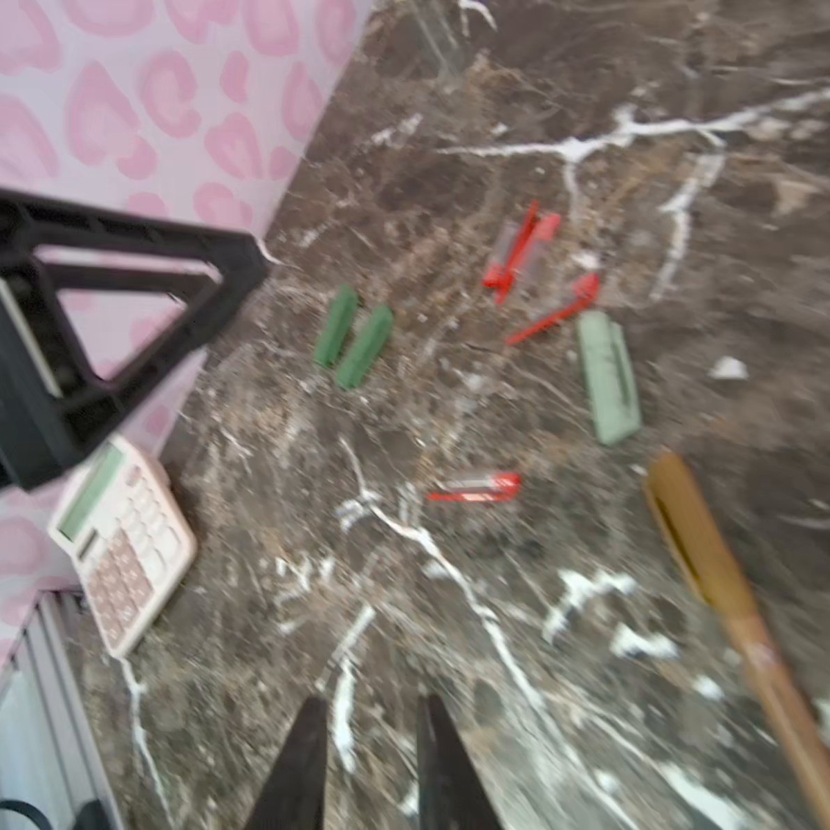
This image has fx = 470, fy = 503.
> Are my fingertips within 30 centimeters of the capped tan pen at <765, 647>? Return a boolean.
true
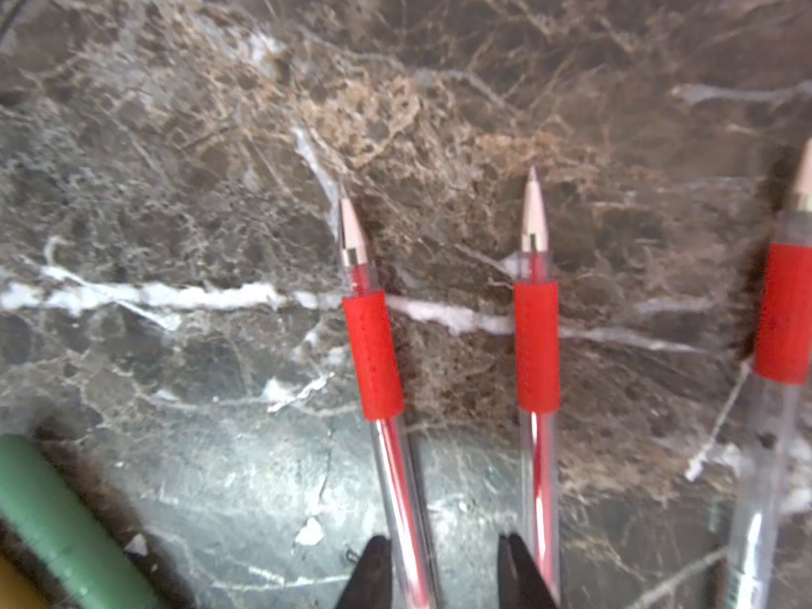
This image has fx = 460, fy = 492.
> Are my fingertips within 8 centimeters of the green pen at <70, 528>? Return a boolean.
false
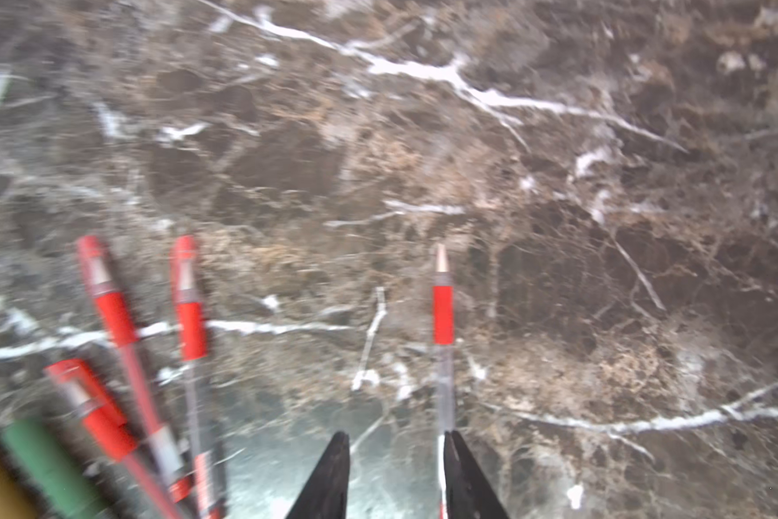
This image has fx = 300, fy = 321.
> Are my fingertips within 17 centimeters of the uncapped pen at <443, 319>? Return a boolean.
true
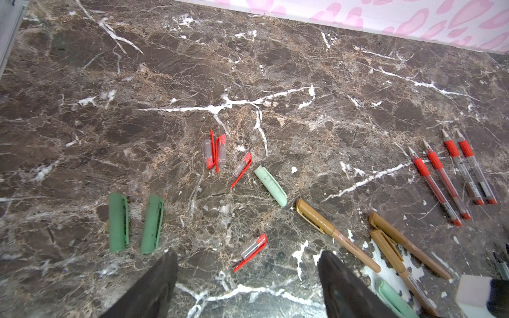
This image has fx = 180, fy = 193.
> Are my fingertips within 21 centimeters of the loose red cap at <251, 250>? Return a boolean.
true
